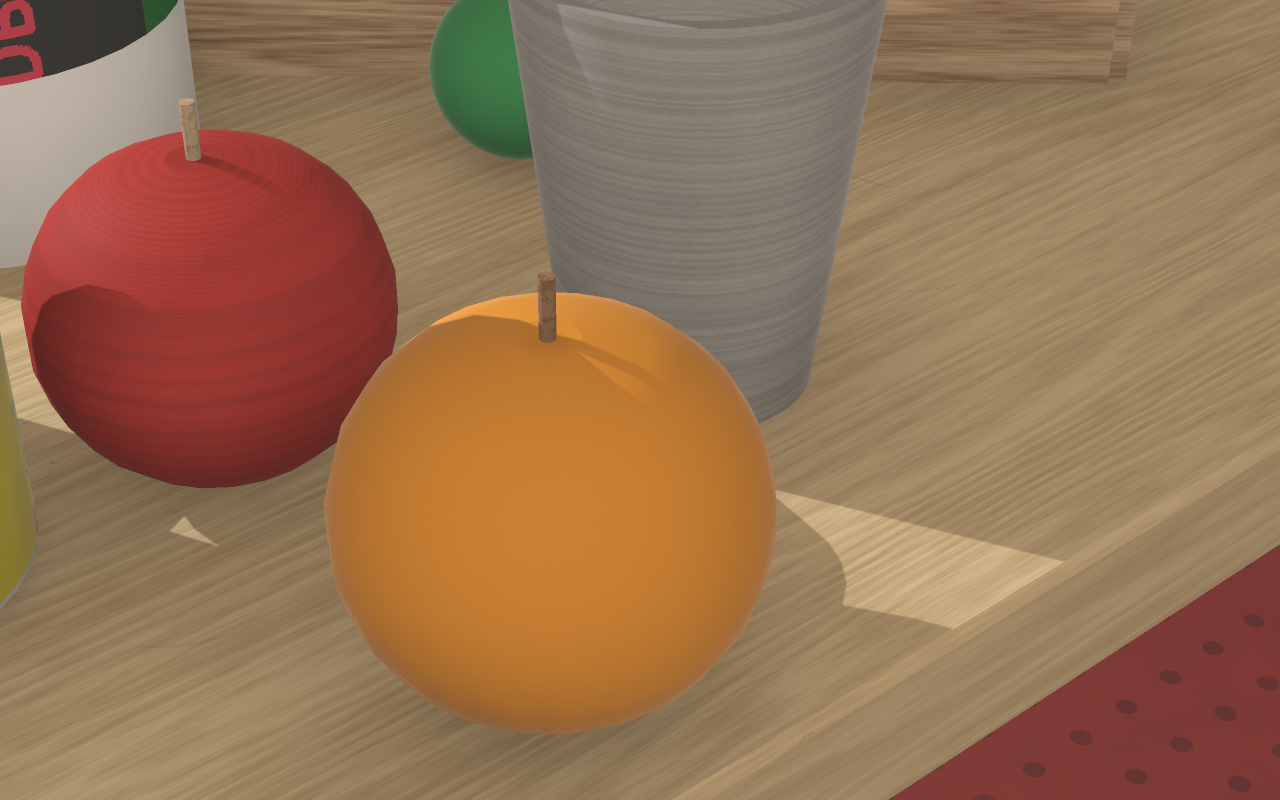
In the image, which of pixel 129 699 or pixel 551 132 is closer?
pixel 129 699

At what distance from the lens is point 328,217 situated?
34.5 centimetres

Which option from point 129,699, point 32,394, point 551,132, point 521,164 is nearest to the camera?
point 129,699

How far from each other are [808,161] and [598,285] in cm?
4.4

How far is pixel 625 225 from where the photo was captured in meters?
0.35

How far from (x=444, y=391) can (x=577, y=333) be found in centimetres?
2.1

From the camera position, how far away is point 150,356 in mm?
332

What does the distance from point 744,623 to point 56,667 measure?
11.0cm

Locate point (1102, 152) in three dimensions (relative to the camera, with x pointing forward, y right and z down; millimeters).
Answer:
(471, 104, -55)

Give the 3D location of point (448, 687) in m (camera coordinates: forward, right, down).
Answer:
(0.294, -0.027, 0.040)

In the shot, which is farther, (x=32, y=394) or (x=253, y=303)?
(x=32, y=394)

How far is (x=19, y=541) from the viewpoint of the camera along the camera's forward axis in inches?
13.29

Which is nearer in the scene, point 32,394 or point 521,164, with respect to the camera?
point 32,394

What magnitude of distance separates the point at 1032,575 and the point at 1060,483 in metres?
0.03

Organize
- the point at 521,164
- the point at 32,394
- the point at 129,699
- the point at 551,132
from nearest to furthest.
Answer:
the point at 129,699 < the point at 551,132 < the point at 32,394 < the point at 521,164

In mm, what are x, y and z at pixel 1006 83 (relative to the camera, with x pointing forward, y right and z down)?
(499, 87, -75)

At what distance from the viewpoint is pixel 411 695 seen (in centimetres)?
32.5

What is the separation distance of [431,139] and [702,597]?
211 millimetres

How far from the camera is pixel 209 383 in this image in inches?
13.13

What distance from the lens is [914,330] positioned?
1.346ft

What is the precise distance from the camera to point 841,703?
32.5 centimetres

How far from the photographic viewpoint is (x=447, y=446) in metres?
0.28

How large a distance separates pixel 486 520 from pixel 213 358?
7.3cm
